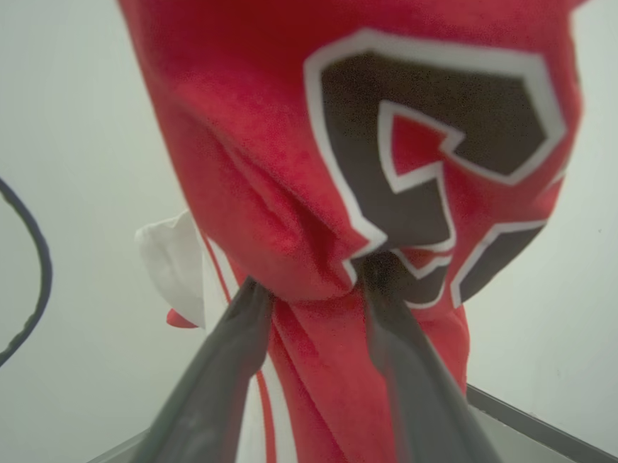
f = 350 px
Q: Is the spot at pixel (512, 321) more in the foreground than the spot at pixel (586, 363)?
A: no
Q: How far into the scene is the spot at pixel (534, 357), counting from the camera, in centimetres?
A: 57.0 centimetres
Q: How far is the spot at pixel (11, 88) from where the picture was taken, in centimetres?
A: 49.8 centimetres
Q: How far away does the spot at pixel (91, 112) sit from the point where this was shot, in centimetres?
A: 55.0 centimetres
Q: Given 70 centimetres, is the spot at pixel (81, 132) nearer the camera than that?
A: yes
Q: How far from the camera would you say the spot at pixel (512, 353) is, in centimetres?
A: 60.2 centimetres
